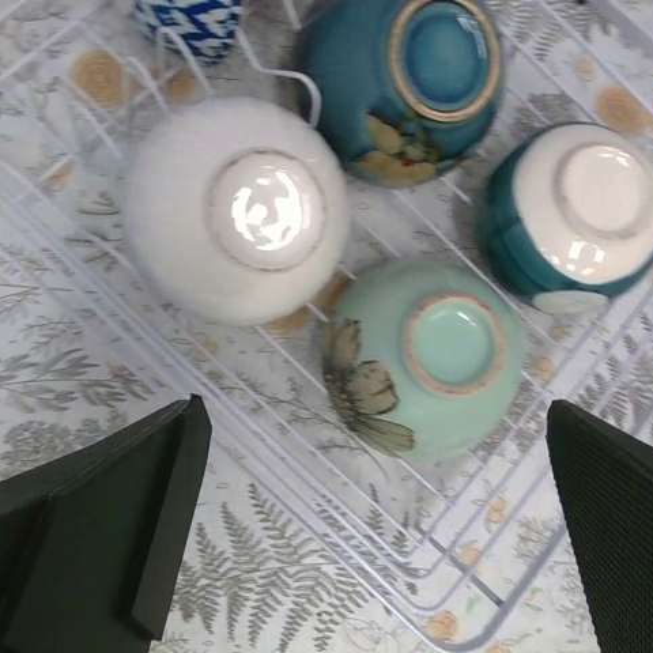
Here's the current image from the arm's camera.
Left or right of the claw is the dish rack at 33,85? Left
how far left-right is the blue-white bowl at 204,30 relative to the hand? 3.5 inches left
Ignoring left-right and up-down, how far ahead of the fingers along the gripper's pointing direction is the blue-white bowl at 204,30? Approx. 9.0 inches
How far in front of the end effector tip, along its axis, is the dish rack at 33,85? Approx. 10.6 inches
